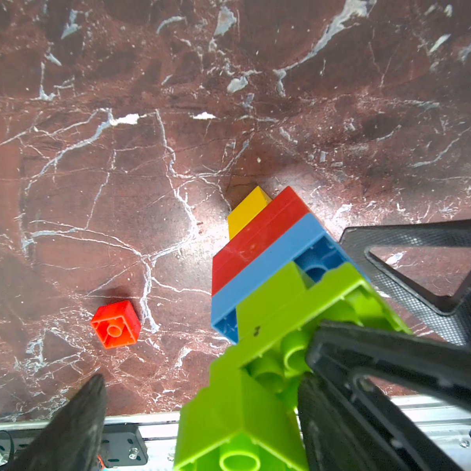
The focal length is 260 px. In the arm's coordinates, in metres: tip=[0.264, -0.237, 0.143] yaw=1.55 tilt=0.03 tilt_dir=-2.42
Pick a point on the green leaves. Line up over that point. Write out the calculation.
Green leaves: pixel (238, 408)
Spot straight below the gripper: (203, 384)
Error right in the picture ≈ 0.011 m
Error up in the picture ≈ 0.005 m (as if seen from straight overhead; perspective puts the point's pixel below the landing spot)
Picture right, in the arm's axes = (cos(yaw), sin(yaw)) = (cos(1.55), sin(1.55)) = (0.021, 1.000)
Picture up, in the arm's axes = (-sin(yaw), cos(yaw)) = (-1.000, 0.021)
Move = error right × picture right + error up × picture up = 0.011 × (0.021, 1.000) + 0.005 × (-1.000, 0.021) = (-0.005, 0.011) m
Target = tip + move = (0.264, -0.237) + (-0.005, 0.011) = (0.259, -0.226) m
Length of the move = √((-0.005)² + 0.011²) = 0.012 m
Already lined up (within 0.02 m)? 0.012 < 0.02, so yes
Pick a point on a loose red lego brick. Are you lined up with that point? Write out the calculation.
Loose red lego brick: pixel (115, 325)
Spot straight below the gripper: (203, 384)
Error right in the picture ≈ -0.079 m
Error up in the picture ≈ -0.081 m (as if seen from straight overhead; perspective puts the point's pixel above the landing spot)
Picture right, in the arm's axes = (cos(yaw), sin(yaw)) = (cos(1.55), sin(1.55)) = (0.021, 1.000)
Picture up, in the arm's axes = (-sin(yaw), cos(yaw)) = (-1.000, 0.021)
Move = error right × picture right + error up × picture up = -0.079 × (0.021, 1.000) + (-0.081) × (-1.000, 0.021) = (0.079, -0.081) m
Target = tip + move = (0.264, -0.237) + (0.079, -0.081) = (0.343, -0.318) m
Length of the move = √(0.079² + (-0.081)²) = 0.113 m
Lined up (within 0.02 m)? 0.113 ≥ 0.02, so no
